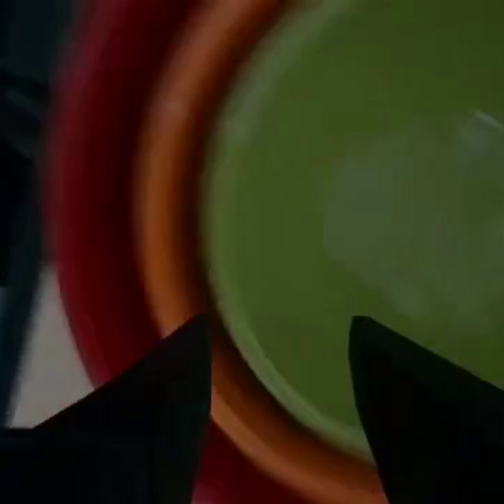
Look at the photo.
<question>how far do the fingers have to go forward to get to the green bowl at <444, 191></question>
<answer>9.9 centimetres</answer>
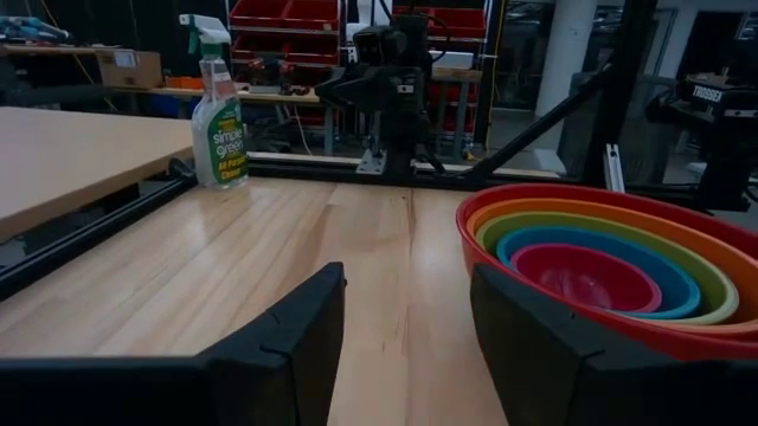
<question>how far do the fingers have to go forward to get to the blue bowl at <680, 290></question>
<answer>17.9 centimetres</answer>
